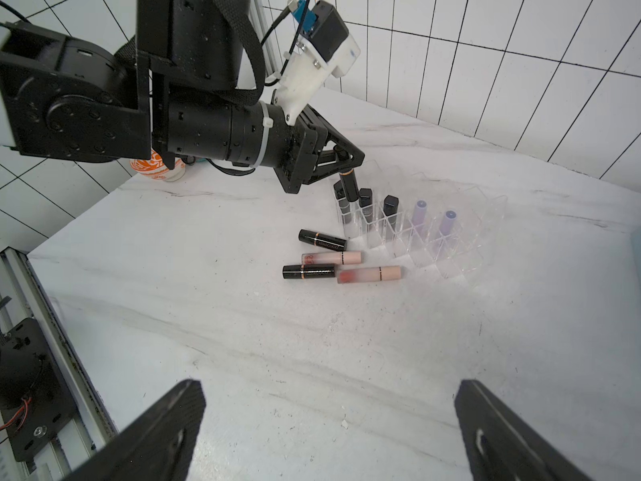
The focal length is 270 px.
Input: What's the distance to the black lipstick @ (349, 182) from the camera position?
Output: 34.9 centimetres
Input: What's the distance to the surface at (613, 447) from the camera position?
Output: 26.2 centimetres
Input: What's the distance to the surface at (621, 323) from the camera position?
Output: 31.8 centimetres
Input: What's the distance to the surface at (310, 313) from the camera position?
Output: 38.9 centimetres
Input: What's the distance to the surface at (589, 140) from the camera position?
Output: 42.5 centimetres
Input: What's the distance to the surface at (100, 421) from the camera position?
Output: 35.9 centimetres
